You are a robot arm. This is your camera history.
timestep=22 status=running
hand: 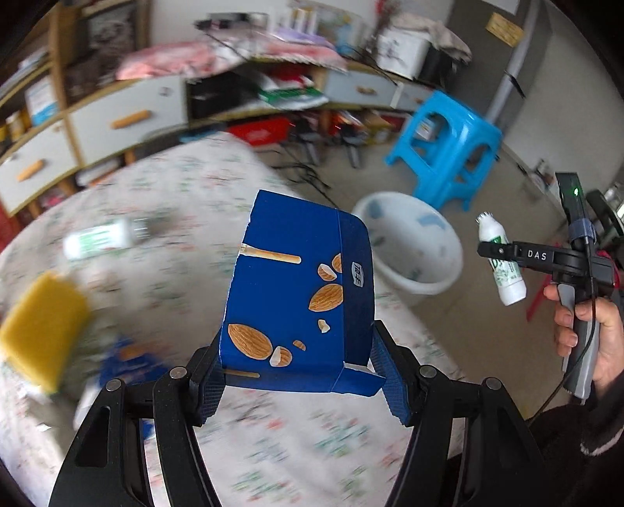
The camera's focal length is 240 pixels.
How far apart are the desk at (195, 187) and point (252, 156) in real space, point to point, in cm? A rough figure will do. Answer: 11 centimeters
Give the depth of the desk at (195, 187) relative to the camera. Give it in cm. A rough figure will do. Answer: 29 centimeters
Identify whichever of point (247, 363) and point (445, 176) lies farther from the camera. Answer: point (445, 176)
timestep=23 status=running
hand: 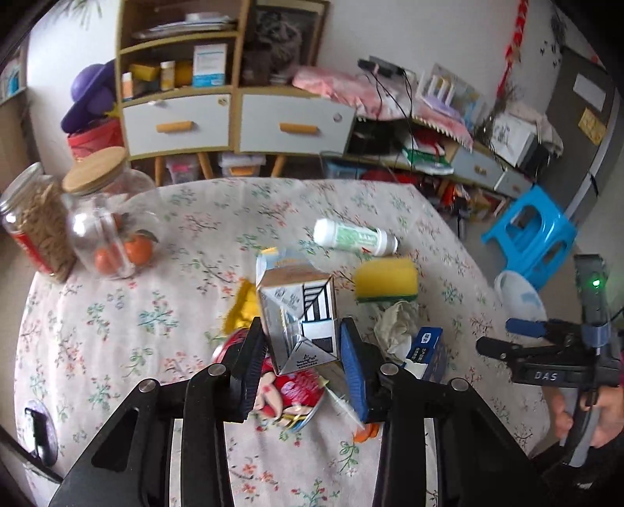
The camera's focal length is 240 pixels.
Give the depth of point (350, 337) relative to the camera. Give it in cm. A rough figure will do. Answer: 10 centimeters
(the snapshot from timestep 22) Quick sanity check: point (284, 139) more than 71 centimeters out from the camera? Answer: yes
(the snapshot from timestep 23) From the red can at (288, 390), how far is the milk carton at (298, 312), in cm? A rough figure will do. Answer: 7 centimeters
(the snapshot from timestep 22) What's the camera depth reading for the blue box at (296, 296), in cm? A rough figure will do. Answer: 10 centimeters
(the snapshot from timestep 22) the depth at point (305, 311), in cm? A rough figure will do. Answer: 9 centimeters
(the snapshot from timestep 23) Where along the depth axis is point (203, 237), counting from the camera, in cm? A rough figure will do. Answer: 27 centimeters
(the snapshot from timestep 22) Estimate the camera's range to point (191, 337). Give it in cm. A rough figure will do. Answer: 19 centimeters
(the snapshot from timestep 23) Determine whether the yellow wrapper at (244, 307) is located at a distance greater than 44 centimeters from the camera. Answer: no
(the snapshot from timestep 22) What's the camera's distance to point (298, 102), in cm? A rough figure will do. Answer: 74 centimeters
